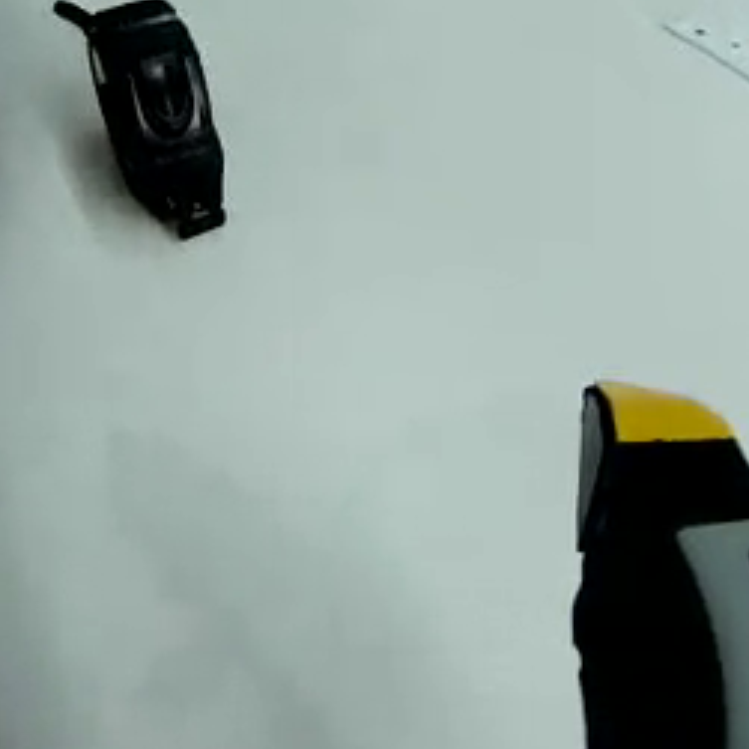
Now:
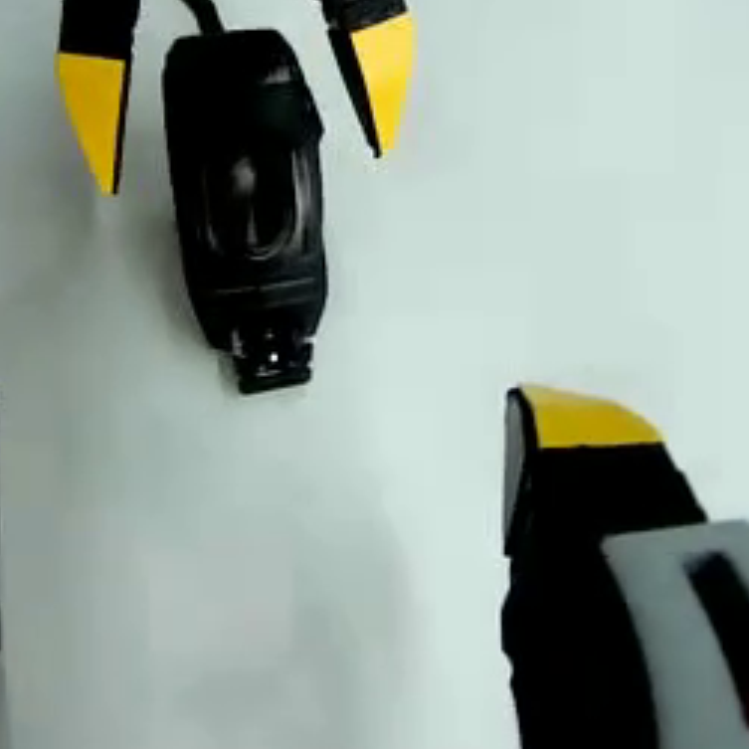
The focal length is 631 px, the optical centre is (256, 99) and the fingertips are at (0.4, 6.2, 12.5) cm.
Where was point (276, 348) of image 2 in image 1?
[198, 201]
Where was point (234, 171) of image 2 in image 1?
[148, 68]
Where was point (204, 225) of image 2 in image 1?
[136, 115]
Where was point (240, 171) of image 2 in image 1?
[152, 68]
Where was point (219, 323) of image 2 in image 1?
[155, 194]
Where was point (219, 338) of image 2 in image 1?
[157, 206]
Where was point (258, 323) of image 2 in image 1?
[182, 189]
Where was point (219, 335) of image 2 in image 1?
[156, 203]
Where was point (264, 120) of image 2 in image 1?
[161, 41]
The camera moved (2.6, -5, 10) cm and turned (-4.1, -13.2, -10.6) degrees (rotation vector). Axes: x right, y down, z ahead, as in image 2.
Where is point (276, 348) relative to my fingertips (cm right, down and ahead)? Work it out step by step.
Match in image 1: (198, 201)
Lens distortion: small
Corrected for the turn = (198, 201) rotated by (4.1, 13.2, 10.6) degrees = (330, 156)
Shift in y = 156 - 348 = -192 px
Pixels from centre = 156 - 99 = 57 px
Depth = (focal length * move down - pixels from centre * move ahead) / shift = (631 * (-5) - 57 * 10) / (-192) = (-3155 - 570) / (-192) = -3725 / (-192) = 19.4 cm
Right of the camera: about 0.6 cm
Down from the camera: about 8.1 cm
Offset = (right, down, depth) - fingertips = (0.6, 8.1, 19.4) - (0.4, 6.2, 12.5) = (0.2, 1.9, 6.9) cm
Would closing now pinch that exact spot? no
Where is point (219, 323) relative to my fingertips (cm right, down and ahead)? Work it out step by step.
Match in image 1: (155, 194)
Lens distortion: small
Corrected for the turn = (155, 194) rotated by (4.1, 13.2, 10.6) degrees = (289, 141)
Shift in y = 141 - 323 = -182 px
Pixels from centre = 141 - 99 = 42 px
Depth = (focal length * move down - pixels from centre * move ahead) / shift = (631 * (-5) - 42 * 10) / (-182) = (-3155 - 420) / (-182) = -3575 / (-182) = 19.6 cm
Right of the camera: about -1.2 cm
Down from the camera: about 7.3 cm
Offset = (right, down, depth) - fingertips = (-1.2, 7.3, 19.6) - (0.4, 6.2, 12.5) = (-1.6, 1.1, 7.1) cm
Would closing now pinch that exact spot? no
